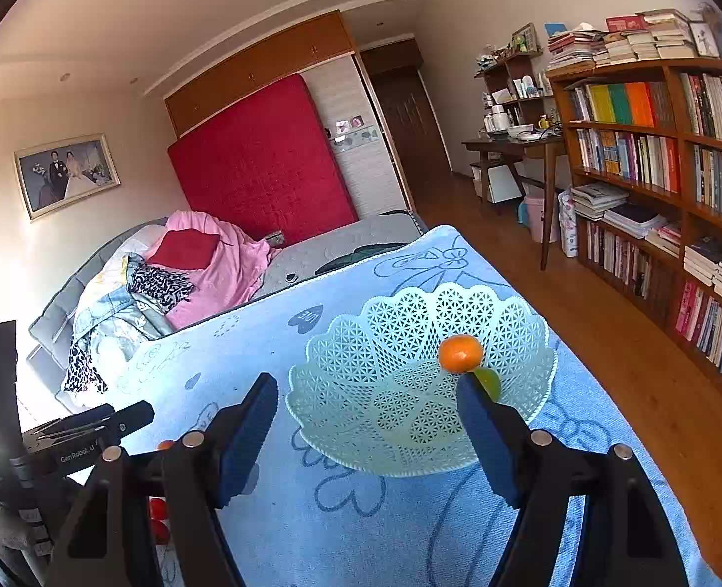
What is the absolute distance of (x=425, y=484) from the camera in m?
0.18

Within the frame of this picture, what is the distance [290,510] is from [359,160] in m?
3.37

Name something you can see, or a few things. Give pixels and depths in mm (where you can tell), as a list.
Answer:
- mint lattice basket [368,342]: 318 mm
- green fruit [488,381]

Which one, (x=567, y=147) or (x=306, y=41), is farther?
(x=306, y=41)

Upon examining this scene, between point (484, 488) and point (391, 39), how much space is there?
5344 mm

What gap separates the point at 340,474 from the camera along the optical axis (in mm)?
220

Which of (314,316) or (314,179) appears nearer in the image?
(314,316)

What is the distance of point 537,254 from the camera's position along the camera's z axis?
1759mm

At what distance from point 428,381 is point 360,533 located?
15.0 cm

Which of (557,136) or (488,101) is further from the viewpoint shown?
(488,101)

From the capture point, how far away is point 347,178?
3190mm

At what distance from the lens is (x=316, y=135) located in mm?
2725

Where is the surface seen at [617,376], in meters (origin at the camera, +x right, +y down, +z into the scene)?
(0.954, 0.304, 0.809)

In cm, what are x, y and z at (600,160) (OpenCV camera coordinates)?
(118.5, -66.7, 106.2)

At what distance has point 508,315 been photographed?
257 mm

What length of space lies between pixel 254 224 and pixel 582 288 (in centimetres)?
301.4

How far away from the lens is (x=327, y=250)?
193.2 centimetres

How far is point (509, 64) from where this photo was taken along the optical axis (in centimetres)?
146.2
